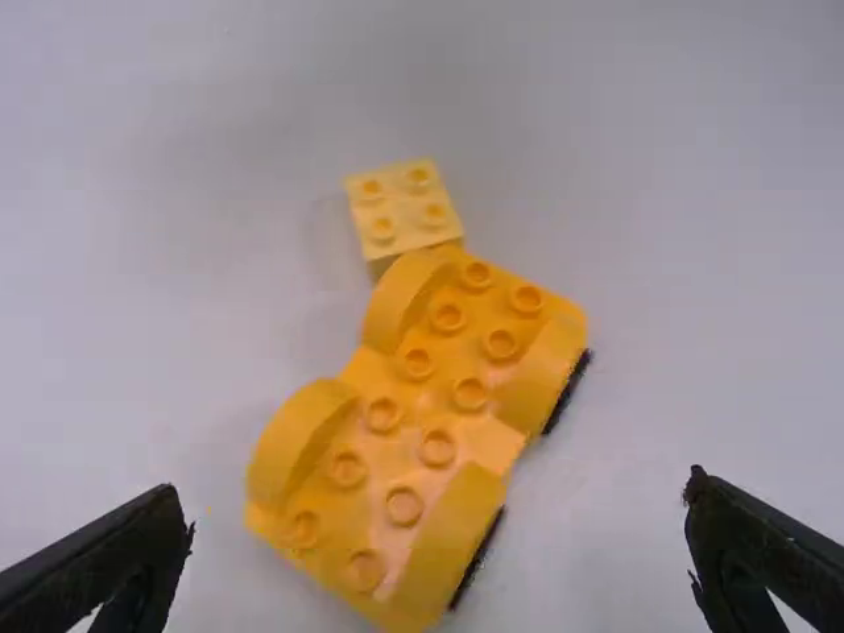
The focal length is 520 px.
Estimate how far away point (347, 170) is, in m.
0.203
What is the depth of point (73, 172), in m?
0.209
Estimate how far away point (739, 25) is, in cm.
23.9
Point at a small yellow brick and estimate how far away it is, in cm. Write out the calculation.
Position in the image: (402, 212)
Edges: (354, 224), (447, 195)
Size in pixels = √((447 − 354)² + (224 − 195)²) = 97 px
Actual size ≈ 3.2 cm
Distance from the camera = focal length × actual size ÷ size in pixels = 520 × 3.2 ÷ 97 = 17.2 cm
